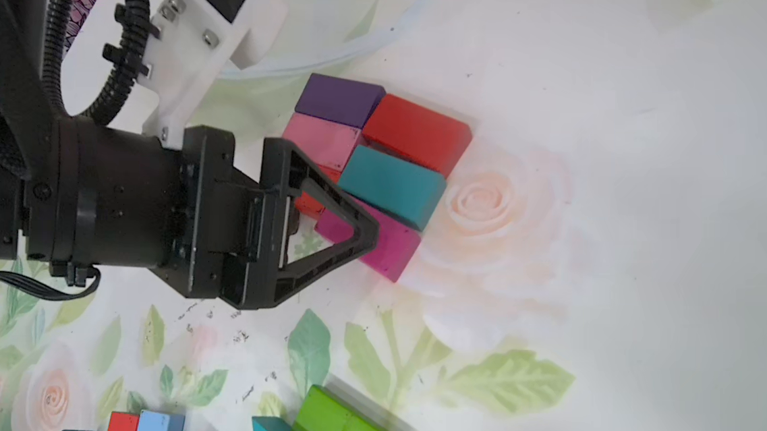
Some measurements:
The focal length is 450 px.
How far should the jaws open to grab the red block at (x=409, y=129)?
around 1.3 in
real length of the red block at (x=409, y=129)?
around 2.5 in
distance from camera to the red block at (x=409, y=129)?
around 10.8 in
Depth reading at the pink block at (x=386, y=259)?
around 10.5 in
